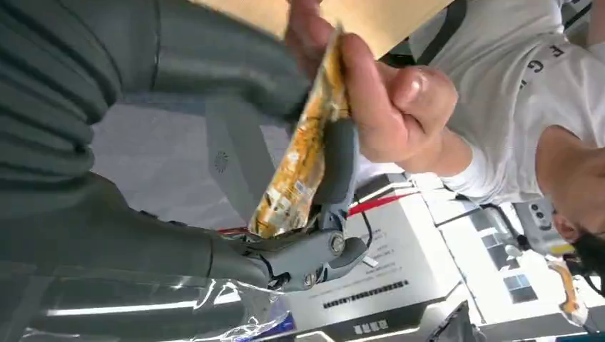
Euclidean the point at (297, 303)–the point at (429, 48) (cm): 615
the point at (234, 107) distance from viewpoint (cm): 140
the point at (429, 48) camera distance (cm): 78
